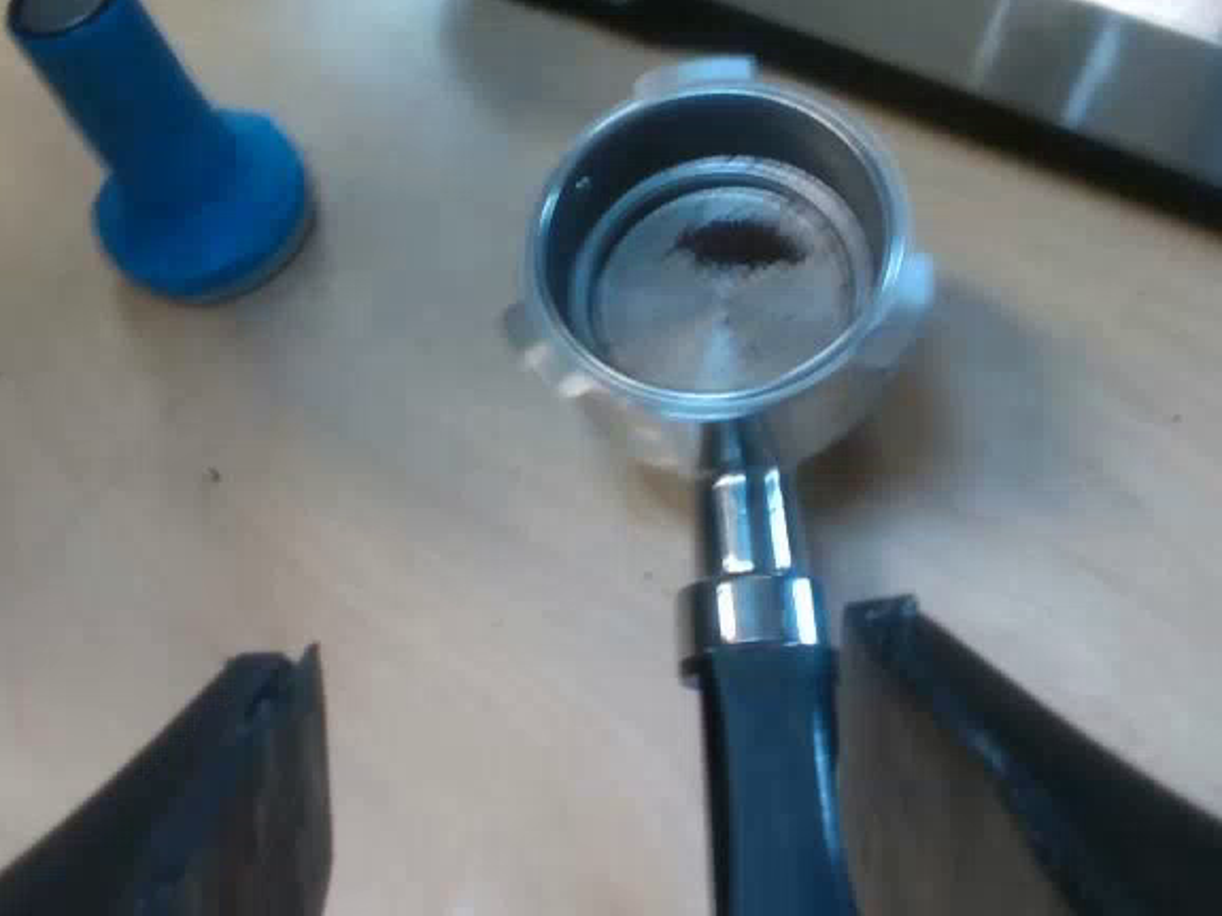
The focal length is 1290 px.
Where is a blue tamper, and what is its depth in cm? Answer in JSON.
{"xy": [205, 198], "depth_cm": 27.4}
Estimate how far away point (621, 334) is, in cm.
21.3
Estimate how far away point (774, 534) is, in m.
0.20
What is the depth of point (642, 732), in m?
0.23
